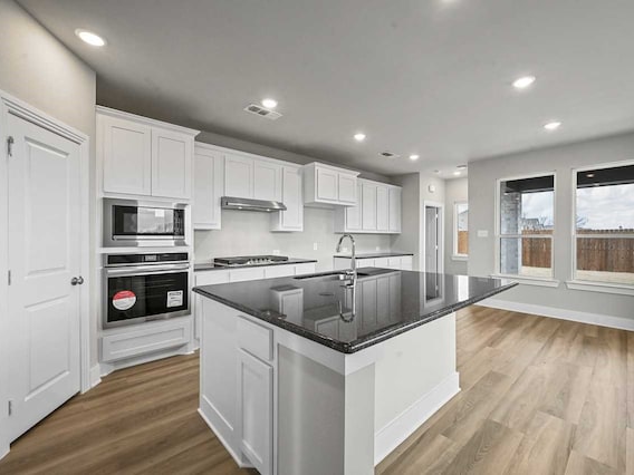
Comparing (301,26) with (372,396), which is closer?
(372,396)

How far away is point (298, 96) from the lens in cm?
310

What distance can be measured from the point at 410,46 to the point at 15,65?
8.23ft

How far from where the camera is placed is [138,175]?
10.0ft

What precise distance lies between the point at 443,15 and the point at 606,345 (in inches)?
155

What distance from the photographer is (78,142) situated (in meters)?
2.50

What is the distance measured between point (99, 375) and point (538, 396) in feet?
11.8

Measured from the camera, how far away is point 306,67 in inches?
101

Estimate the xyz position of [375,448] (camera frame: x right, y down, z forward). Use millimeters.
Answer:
(328, 1171, 1699)

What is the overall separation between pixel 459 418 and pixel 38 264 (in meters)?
2.98

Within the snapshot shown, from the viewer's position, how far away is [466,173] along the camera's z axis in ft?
21.6

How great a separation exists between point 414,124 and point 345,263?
2.68m

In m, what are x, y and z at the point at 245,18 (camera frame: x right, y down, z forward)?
(-0.46, -1.41, 2.01)

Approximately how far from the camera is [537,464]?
1638 mm

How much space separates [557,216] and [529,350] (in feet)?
8.05

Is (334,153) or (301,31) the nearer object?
(301,31)

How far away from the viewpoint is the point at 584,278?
14.2 ft

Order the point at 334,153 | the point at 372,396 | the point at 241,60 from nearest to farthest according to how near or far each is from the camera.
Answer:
the point at 372,396
the point at 241,60
the point at 334,153

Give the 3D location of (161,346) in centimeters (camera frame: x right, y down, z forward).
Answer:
(-153, 108, 314)

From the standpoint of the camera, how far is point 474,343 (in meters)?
3.45

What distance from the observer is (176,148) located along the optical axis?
3324 millimetres

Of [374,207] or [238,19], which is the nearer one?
[238,19]

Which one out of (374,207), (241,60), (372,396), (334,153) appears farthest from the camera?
(374,207)
